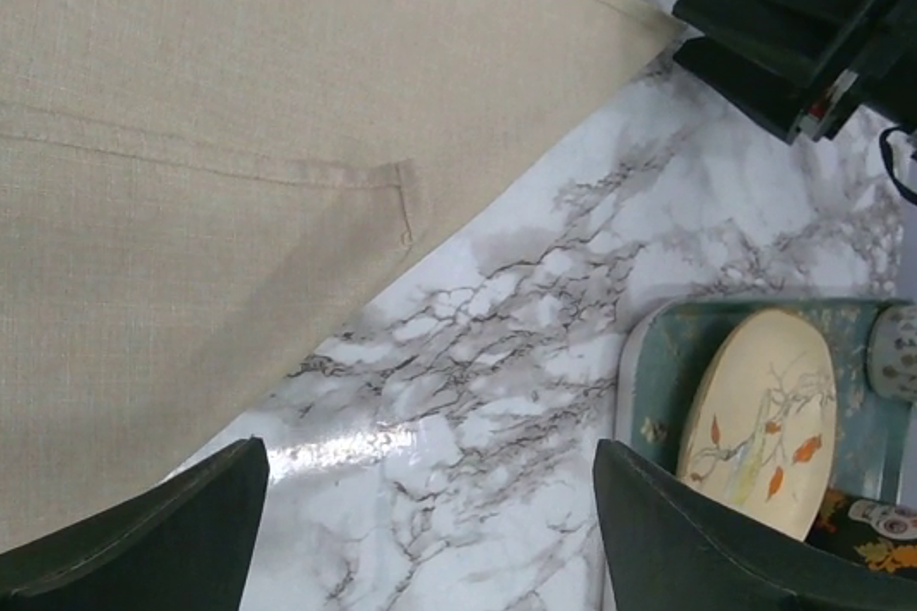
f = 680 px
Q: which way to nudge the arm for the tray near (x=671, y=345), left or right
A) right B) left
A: A) right
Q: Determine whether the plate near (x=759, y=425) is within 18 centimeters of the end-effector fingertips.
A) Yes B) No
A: B) No
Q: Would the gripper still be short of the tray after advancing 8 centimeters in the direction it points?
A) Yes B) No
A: A) Yes
